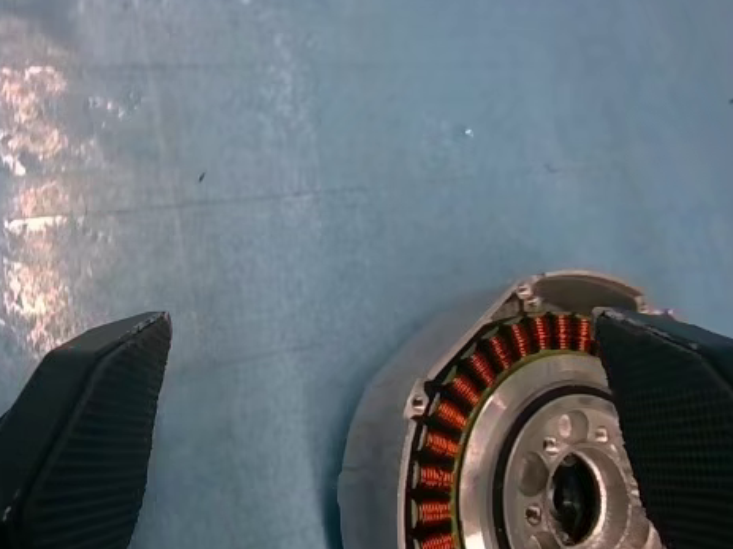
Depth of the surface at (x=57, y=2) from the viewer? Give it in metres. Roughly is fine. It's roughly 0.13 m from the lens.
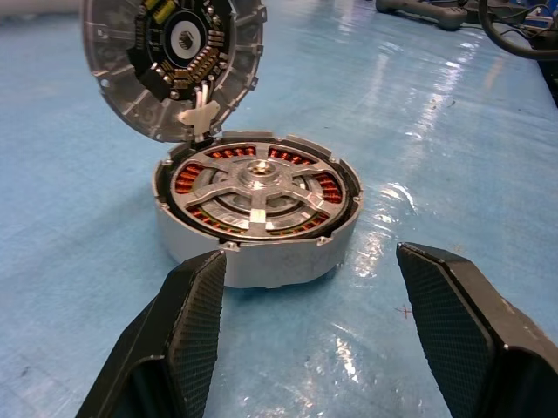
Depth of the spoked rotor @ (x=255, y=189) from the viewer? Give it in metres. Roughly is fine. It's roughly 0.15 m from the lens.
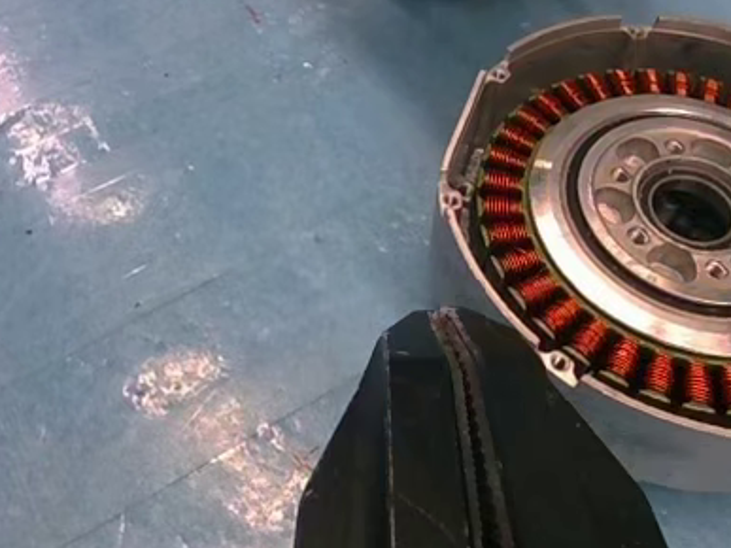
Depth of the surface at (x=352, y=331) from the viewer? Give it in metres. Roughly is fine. It's roughly 0.16 m from the lens.
